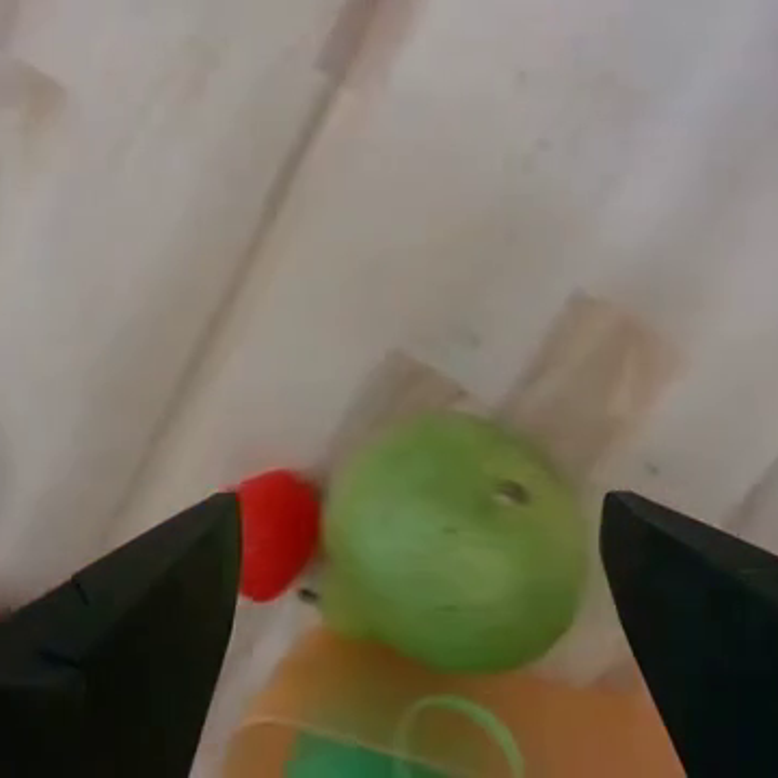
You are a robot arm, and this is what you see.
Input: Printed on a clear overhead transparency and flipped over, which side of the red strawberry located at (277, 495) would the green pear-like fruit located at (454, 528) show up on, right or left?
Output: left
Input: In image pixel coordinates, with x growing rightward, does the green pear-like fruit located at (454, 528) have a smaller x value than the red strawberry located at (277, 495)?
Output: no
